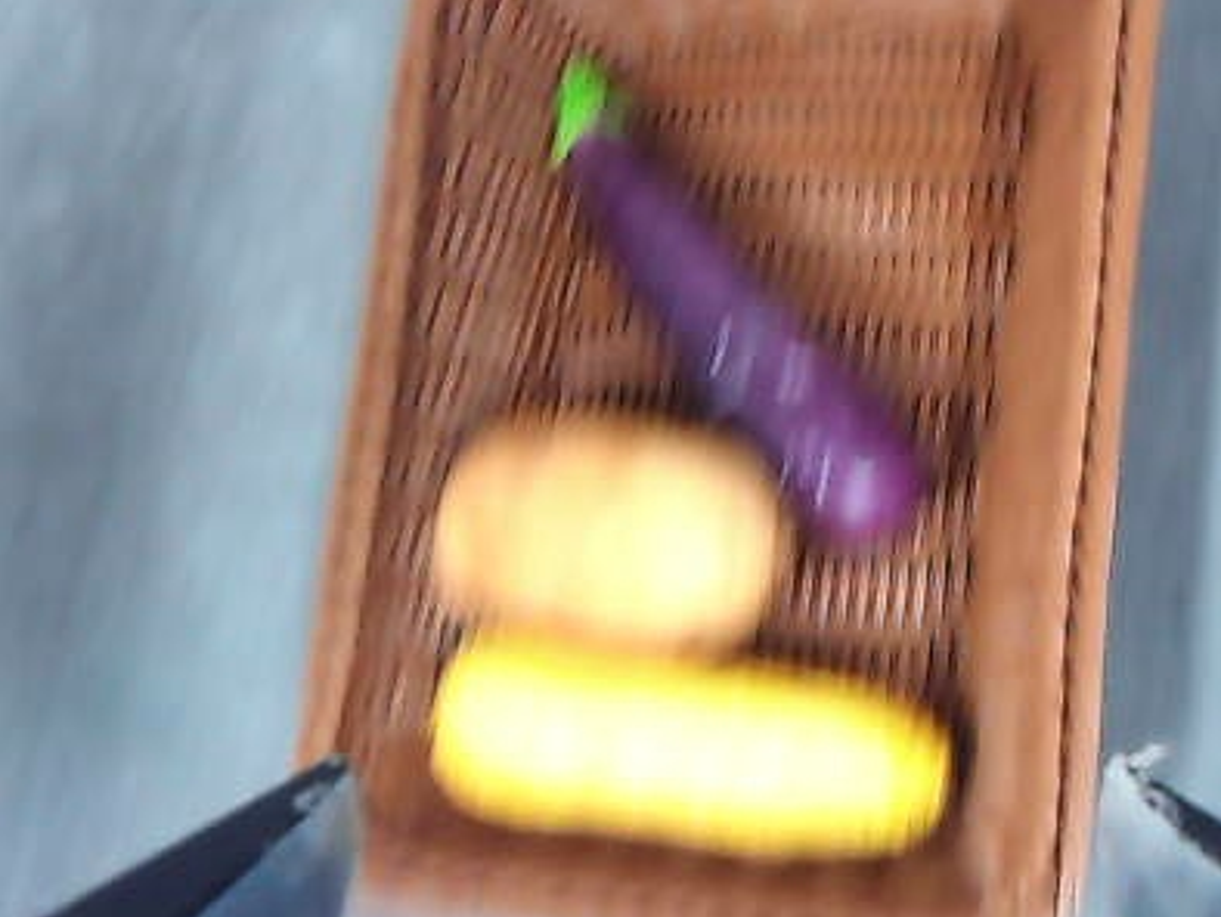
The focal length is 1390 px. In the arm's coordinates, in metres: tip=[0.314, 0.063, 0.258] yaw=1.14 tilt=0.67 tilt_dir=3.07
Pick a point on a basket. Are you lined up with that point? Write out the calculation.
Basket: pixel (1089, 255)
Where the gripper would land if lowered vertically: (977, 846)
Error right in the image: about 0.032 m
Error up in the image: about 0.134 m
Image right, in the arm's axes = (cos(yaw), sin(yaw)) = (cos(1.14), sin(1.14)) = (0.418, 0.909)
Image up, in the arm's axes = (-sin(yaw), cos(yaw)) = (-0.909, 0.418)
Move = error right * image right + error up * image up = 0.032 * (0.418, 0.909) + 0.134 * (-0.909, 0.418) = (-0.108, 0.085) m
New position = tip + move = (0.314, 0.063) + (-0.108, 0.085) = (0.206, 0.148) m
Length of the move = sqrt((-0.108)^2 + 0.085^2) = 0.137 m
Lined up (within 0.02 m)? 0.137 >= 0.02, so no
